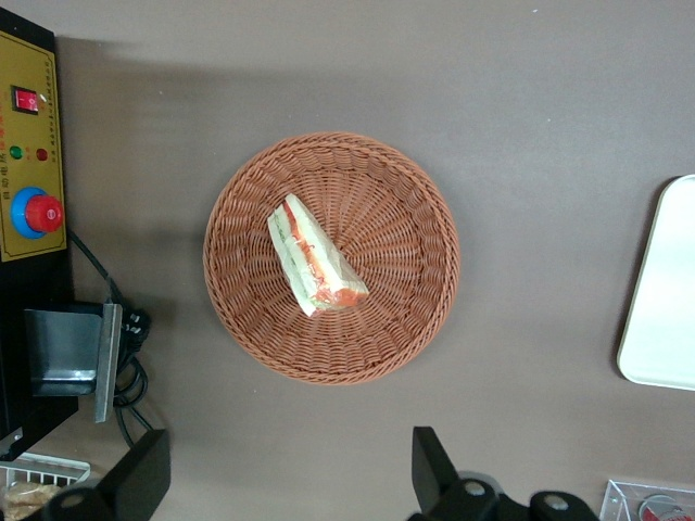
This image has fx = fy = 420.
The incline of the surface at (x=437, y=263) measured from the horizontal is 57°.
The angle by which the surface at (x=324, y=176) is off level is 17°.
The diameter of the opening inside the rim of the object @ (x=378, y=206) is 27.4 centimeters.
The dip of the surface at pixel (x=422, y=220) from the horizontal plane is 58°.
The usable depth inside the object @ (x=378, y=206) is 4.1 centimeters.
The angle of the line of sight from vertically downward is 9°.
